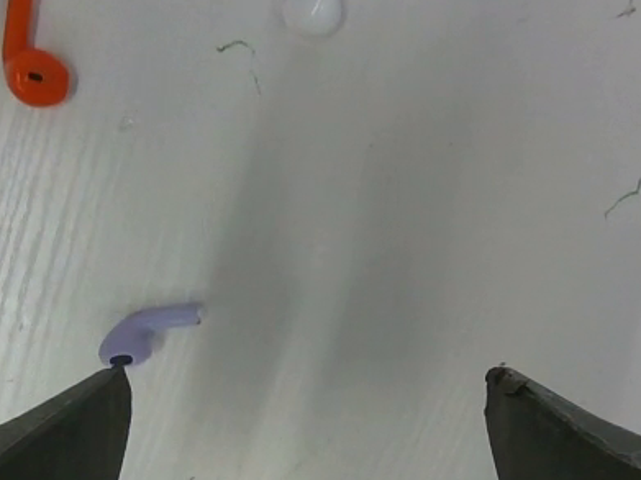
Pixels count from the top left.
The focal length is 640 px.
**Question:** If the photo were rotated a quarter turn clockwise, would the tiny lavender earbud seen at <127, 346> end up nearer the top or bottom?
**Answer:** Top

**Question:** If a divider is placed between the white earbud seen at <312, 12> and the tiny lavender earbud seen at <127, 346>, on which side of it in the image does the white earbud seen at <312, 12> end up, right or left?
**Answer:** Right

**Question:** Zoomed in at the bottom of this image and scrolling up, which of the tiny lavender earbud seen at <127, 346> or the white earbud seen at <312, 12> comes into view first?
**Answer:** The tiny lavender earbud

